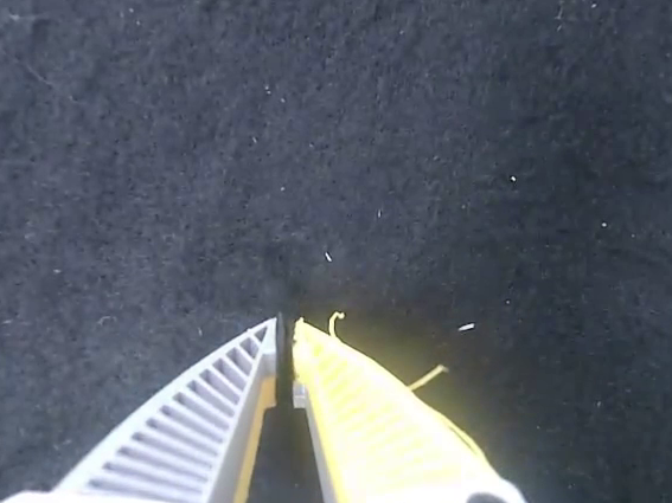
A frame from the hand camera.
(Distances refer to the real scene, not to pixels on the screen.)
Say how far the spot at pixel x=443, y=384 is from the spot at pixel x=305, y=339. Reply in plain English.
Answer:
About 3.9 cm apart.
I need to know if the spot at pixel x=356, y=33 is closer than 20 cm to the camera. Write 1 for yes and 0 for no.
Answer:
1
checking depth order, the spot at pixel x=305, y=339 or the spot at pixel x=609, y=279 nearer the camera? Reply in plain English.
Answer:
The spot at pixel x=305, y=339, it seems.
